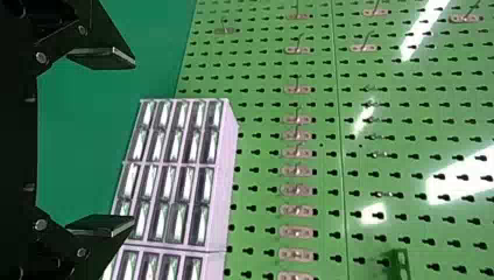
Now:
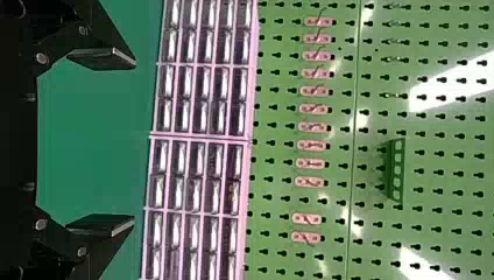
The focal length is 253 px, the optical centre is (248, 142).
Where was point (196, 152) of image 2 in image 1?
[147, 265]
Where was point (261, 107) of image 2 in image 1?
[238, 208]
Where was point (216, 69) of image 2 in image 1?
[181, 168]
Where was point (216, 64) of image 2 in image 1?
[181, 164]
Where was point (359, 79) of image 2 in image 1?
[345, 177]
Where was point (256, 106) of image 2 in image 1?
[233, 207]
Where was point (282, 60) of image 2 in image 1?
[261, 157]
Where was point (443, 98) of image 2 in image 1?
[446, 198]
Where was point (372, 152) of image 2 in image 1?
[371, 265]
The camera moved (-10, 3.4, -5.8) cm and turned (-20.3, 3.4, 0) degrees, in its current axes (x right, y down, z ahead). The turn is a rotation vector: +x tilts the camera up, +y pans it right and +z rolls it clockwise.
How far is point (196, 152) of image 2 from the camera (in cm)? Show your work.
In image 1: (147, 265)
Lens distortion: small
With the camera's turn undone = (147, 265) rotated by (20.3, -3.4, 0) degrees = (140, 169)
Parallax in x = 140 − 196 = -56 px
Pixels from centre = 140 − 248 = -108 px
Depth = (focal length × move right − pixels from centre × move ahead) / parallax = (253 × (-10) − (-108) × (-5.8)) / (-56) = (-2530 − 626.4) / (-56) = -3156.4 / (-56) = 56.4 cm
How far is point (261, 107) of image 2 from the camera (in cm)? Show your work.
In image 1: (238, 208)
Lens distortion: small
With the camera's turn undone = (238, 208) rotated by (20.3, -3.4, 0) degrees = (223, 117)
Parallax in x = 223 − 261 = -38 px
Pixels from centre = 223 − 248 = -25 px
Depth = (focal length × move right − pixels from centre × move ahead) / parallax = (253 × (-10) − (-25) × (-5.8)) / (-38) = (-2530 − 145) / (-38) = -2675 / (-38) = 70.4 cm
